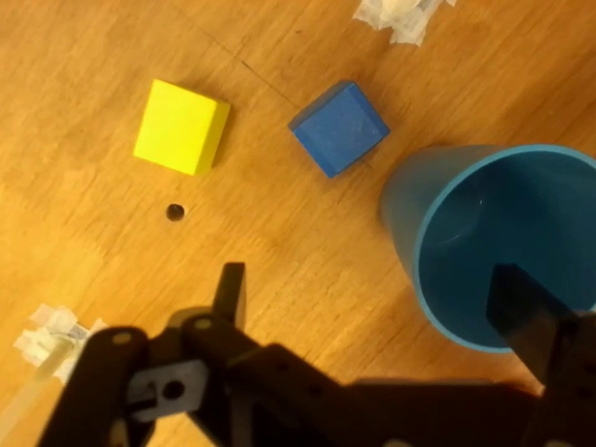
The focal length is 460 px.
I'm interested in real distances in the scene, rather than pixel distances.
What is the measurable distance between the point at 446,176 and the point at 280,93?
0.10 m

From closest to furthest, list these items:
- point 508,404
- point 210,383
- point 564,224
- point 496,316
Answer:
point 508,404, point 210,383, point 496,316, point 564,224

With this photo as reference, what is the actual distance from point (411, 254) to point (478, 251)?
0.297 ft

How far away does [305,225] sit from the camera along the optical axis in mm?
241

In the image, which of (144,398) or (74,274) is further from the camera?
(74,274)

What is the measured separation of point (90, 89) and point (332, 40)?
116 millimetres

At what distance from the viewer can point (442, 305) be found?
0.19 m

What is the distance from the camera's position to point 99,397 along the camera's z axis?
0.09m

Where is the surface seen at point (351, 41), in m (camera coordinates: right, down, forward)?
(0.025, -0.086, 0.216)

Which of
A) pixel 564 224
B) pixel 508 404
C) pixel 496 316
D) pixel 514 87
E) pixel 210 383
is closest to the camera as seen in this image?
pixel 508 404

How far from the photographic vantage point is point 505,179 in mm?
221

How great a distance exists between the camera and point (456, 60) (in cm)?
22.3

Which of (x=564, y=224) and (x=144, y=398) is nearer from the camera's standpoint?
(x=144, y=398)

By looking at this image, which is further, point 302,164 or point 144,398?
point 302,164

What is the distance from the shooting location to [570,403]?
0.08m

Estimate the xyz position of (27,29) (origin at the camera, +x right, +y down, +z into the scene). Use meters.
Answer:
(-0.122, -0.088, 0.202)

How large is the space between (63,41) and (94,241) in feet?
0.32

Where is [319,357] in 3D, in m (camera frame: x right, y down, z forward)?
(0.012, 0.078, 0.265)

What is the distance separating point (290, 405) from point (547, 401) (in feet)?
0.15

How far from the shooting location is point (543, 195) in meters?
0.20

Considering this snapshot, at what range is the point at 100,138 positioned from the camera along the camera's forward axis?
0.717ft

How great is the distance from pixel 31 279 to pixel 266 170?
137 mm

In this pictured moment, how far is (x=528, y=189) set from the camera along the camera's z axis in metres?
0.21
